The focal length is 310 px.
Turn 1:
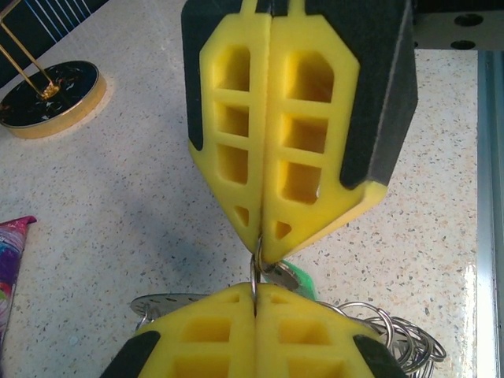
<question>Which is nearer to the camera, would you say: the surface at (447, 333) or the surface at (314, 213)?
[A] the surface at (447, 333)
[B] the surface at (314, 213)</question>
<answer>B</answer>
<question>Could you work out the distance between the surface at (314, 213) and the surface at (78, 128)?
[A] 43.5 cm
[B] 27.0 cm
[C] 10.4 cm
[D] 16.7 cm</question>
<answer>A</answer>
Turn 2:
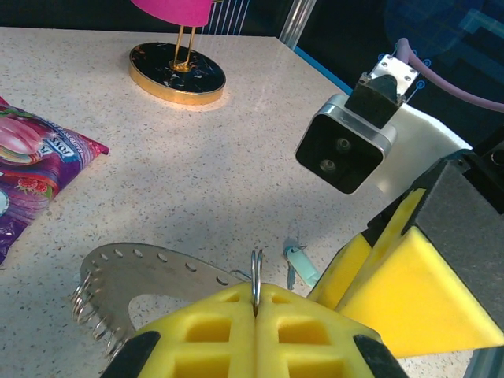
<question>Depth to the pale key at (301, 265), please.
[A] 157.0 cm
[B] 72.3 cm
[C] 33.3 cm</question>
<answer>C</answer>
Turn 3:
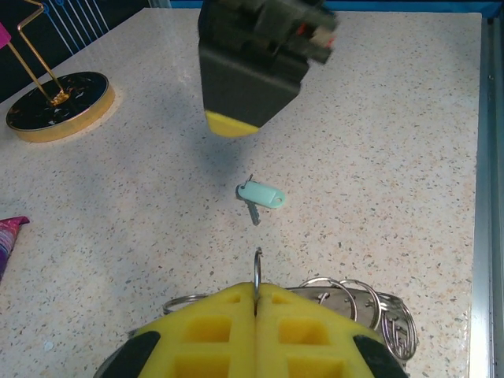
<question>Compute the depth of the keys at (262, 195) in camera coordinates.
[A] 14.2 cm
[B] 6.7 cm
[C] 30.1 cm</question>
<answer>C</answer>
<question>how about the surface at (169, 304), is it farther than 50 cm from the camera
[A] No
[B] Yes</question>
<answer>A</answer>
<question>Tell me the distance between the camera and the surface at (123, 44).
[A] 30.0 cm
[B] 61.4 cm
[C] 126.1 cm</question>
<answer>B</answer>
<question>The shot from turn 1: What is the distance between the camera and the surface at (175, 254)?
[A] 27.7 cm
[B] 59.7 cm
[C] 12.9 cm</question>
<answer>A</answer>
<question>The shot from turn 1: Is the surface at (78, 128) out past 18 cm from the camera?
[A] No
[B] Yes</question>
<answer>B</answer>
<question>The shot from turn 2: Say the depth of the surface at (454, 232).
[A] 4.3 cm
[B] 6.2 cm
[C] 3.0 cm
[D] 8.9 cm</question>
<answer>D</answer>
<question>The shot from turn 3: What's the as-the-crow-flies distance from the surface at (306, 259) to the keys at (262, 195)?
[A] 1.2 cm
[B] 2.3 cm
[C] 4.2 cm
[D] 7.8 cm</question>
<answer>D</answer>
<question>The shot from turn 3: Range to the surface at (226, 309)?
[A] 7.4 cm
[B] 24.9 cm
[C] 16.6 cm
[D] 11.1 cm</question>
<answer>A</answer>
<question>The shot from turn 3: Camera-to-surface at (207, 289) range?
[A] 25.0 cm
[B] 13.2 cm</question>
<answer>A</answer>
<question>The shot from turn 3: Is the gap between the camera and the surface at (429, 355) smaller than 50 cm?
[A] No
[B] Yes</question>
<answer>B</answer>
